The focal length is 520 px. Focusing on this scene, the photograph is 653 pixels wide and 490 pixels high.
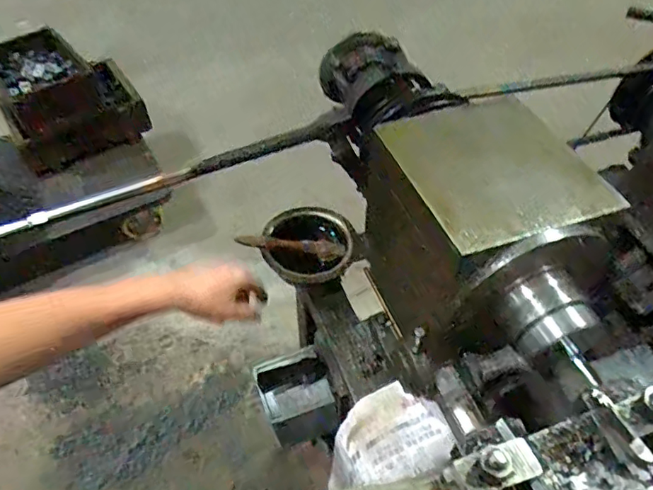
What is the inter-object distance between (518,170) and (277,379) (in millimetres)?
399

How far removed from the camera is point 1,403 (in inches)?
51.75

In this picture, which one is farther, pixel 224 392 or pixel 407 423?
pixel 224 392

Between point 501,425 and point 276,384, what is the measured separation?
0.365 m

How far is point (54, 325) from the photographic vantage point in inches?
18.32

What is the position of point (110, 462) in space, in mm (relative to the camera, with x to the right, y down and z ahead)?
(-546, 546, 1296)

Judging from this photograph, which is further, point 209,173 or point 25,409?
point 25,409

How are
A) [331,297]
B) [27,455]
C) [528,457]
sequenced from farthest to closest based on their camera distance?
[27,455]
[331,297]
[528,457]

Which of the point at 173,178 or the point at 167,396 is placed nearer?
the point at 173,178

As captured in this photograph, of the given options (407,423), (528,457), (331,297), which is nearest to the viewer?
(528,457)

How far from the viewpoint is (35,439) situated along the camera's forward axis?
130.1 centimetres

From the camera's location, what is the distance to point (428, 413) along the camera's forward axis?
593 mm

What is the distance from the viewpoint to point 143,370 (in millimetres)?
1399

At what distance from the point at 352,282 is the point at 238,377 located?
0.774m

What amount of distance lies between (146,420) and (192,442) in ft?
0.437

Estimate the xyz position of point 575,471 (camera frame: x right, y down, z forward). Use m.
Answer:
(0.183, 0.167, 0.391)

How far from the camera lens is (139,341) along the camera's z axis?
1.452 m

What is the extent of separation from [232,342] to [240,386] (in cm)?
17.9

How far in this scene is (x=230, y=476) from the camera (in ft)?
4.274

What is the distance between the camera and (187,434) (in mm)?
1328

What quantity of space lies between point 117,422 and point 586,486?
1.221 meters

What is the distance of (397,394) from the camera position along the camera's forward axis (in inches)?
24.16

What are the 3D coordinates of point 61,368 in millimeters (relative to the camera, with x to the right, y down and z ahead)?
(-707, 329, 1367)
